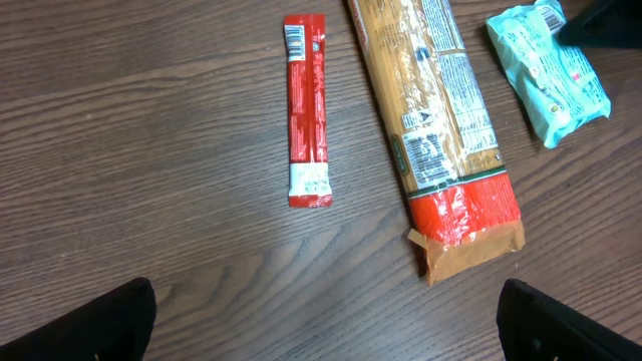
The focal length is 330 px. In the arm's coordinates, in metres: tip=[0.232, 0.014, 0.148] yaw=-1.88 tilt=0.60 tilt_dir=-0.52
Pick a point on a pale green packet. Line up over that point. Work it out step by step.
Pale green packet: pixel (554, 80)
Spot straight below the gripper: (290, 250)
Error right in the image ~ 0.214 m
Error up in the image ~ 0.141 m
Image right, in the arm's axes = (cos(yaw), sin(yaw)) = (cos(-1.88), sin(-1.88)) = (-0.304, -0.953)
Image up, in the arm's axes = (-sin(yaw), cos(yaw)) = (0.953, -0.304)
Move = error right * image right + error up * image up = 0.214 * (-0.304, -0.953) + 0.141 * (0.953, -0.304) = (0.069, -0.247) m
Target = tip + move = (0.232, 0.014) + (0.069, -0.247) = (0.301, -0.233) m
Length of the move = sqrt(0.069**2 + (-0.247)**2) = 0.256 m
Lined up before moving (within 0.02 m)? 0.256 >= 0.02, so no
